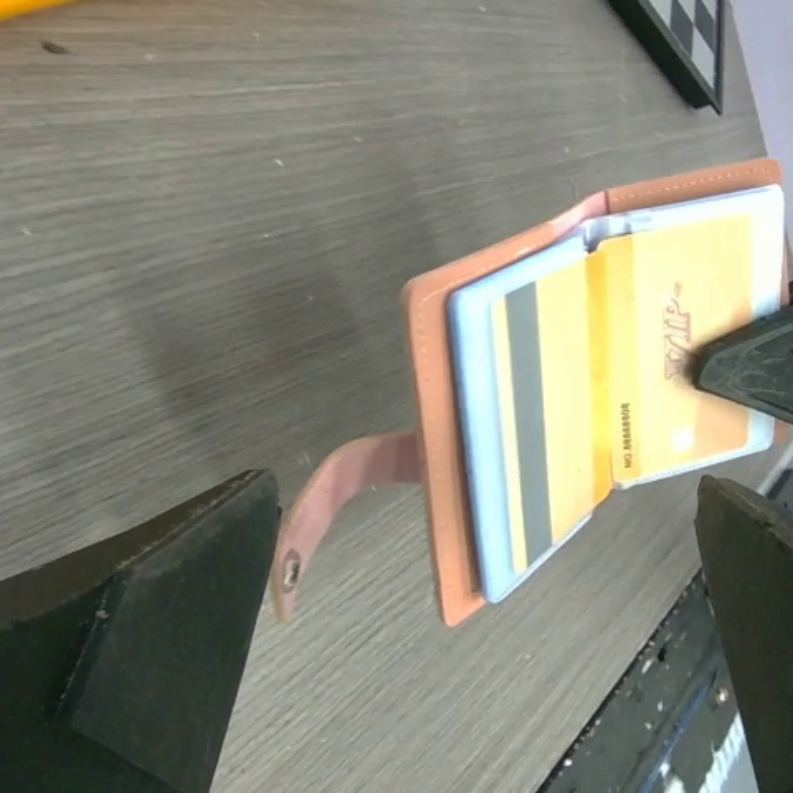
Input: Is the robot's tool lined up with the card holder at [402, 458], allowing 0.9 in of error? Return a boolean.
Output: false
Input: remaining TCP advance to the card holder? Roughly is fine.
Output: about 1 in
